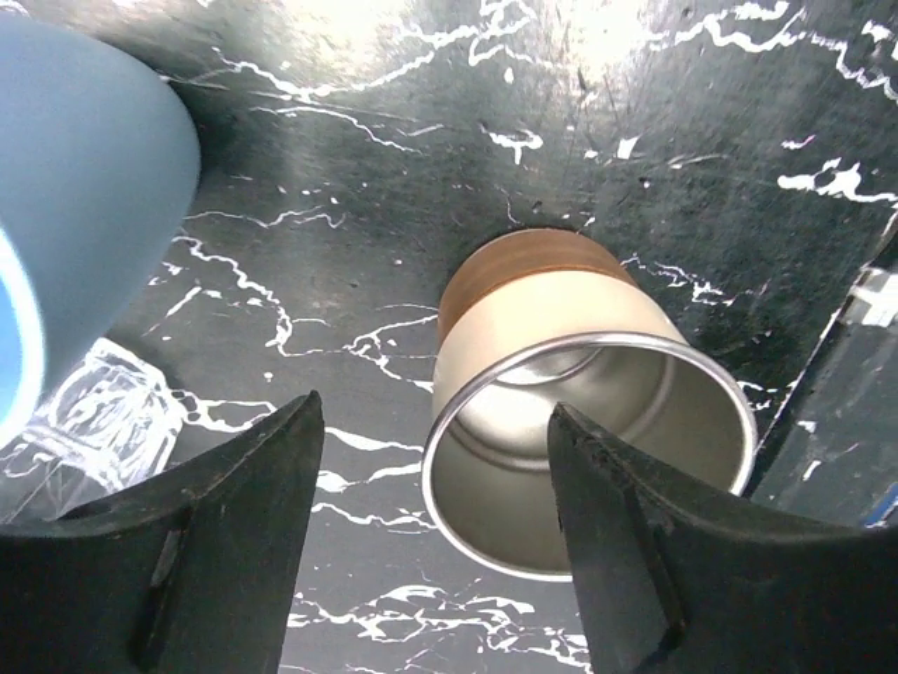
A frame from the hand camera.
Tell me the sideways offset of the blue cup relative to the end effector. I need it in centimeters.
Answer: 6.6 to the left
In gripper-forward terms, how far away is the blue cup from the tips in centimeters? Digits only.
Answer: 1.8
